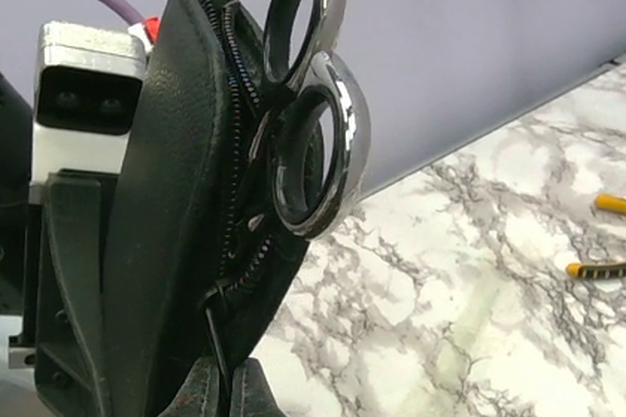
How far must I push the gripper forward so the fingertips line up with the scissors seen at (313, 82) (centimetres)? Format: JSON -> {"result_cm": 2.6}
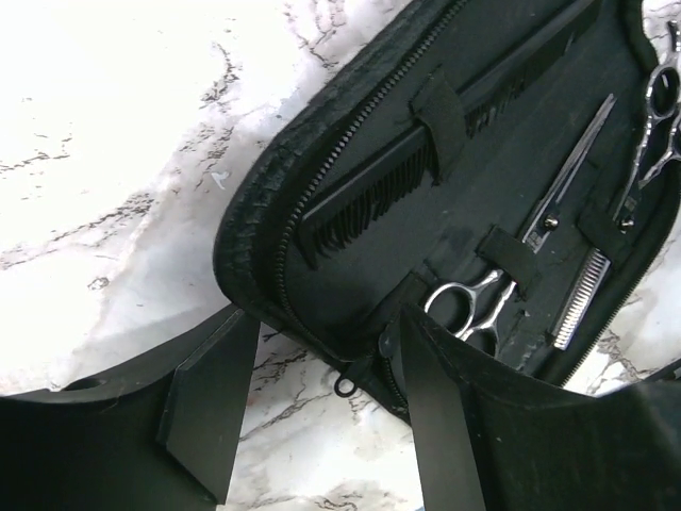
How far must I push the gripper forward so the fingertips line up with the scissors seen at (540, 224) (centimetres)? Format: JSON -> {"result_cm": 5.7}
